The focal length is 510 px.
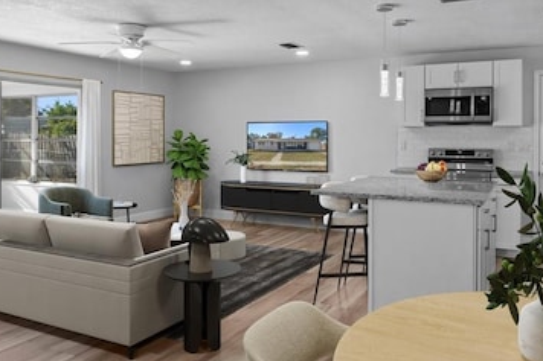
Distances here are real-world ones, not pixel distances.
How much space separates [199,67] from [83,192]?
295 cm

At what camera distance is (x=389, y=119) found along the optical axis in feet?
23.1

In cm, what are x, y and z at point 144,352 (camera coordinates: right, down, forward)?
(-81, 108, 335)

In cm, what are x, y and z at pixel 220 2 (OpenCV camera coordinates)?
(-42, -145, 400)

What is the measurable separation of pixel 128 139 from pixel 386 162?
384 cm

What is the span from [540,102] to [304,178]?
333 centimetres

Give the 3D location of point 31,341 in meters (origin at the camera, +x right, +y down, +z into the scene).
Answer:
(-1.59, 1.06, 3.49)

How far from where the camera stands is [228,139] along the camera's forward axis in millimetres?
8315

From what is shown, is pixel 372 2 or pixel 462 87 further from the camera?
pixel 462 87

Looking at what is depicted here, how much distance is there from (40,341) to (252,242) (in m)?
3.34

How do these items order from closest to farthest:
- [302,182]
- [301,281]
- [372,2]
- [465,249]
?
1. [465,249]
2. [372,2]
3. [301,281]
4. [302,182]

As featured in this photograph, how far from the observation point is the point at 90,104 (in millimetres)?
6919

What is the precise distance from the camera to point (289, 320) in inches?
72.1

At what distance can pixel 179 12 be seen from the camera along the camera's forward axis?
14.3ft

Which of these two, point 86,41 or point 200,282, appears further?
point 86,41

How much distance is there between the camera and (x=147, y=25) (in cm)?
482

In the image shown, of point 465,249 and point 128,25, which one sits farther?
point 128,25

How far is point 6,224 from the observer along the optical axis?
379 cm

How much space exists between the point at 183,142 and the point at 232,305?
447cm

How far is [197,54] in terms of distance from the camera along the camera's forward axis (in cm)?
659

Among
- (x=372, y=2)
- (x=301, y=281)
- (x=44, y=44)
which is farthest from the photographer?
(x=44, y=44)

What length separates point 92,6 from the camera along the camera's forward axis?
4.13 meters

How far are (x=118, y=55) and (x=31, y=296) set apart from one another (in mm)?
3900
